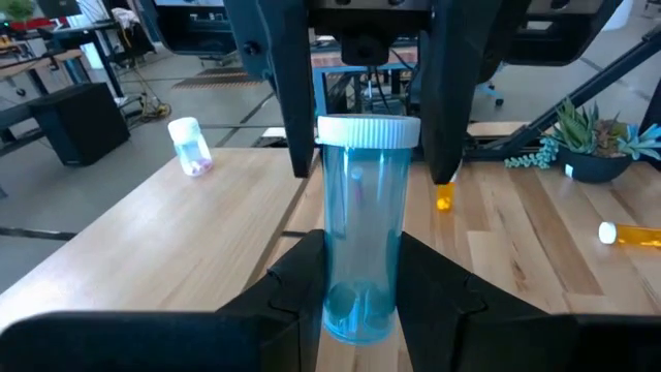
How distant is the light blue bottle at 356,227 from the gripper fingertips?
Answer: 0.021 m
